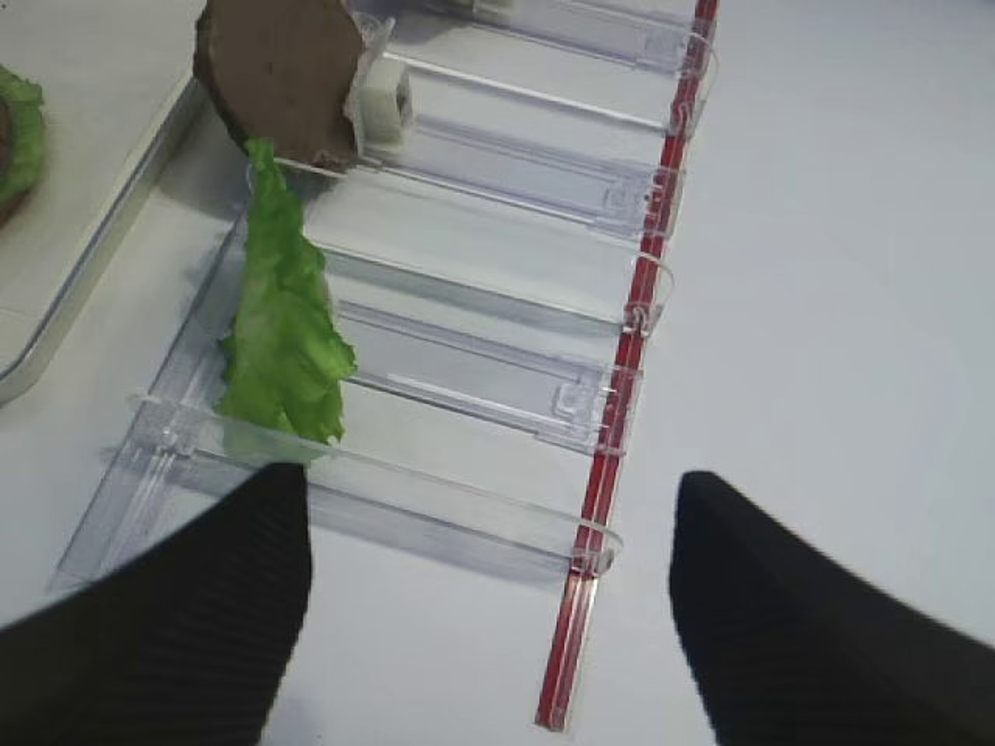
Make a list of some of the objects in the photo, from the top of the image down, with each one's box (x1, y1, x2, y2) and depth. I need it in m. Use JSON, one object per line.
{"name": "red strip", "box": [536, 0, 718, 732], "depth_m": 0.285}
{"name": "white tray", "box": [0, 0, 202, 403], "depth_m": 0.371}
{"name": "green lettuce leaf", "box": [0, 65, 45, 204], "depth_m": 0.338}
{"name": "green lettuce leaf", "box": [216, 140, 356, 443], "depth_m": 0.255}

